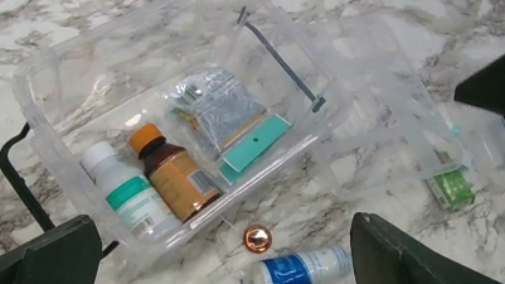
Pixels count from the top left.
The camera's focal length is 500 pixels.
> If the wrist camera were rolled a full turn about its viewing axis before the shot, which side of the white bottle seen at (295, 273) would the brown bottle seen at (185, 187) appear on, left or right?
left
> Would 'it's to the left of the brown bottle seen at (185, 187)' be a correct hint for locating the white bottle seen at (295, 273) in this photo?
no
